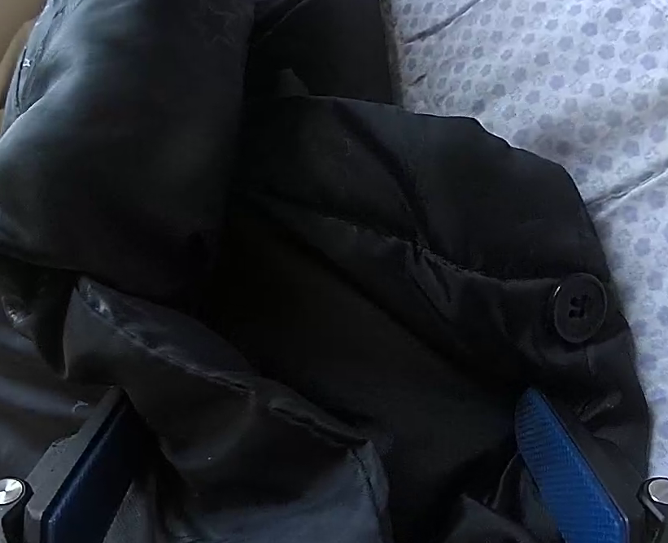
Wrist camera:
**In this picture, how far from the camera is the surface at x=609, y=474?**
7.6 centimetres.

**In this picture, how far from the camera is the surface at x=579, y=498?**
7.8 centimetres.

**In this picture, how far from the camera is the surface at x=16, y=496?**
6.9 centimetres.

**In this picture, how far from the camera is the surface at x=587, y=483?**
7.6 centimetres.

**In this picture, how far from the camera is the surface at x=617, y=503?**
6.9 centimetres.

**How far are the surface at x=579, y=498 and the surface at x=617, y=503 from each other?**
1.0 centimetres.

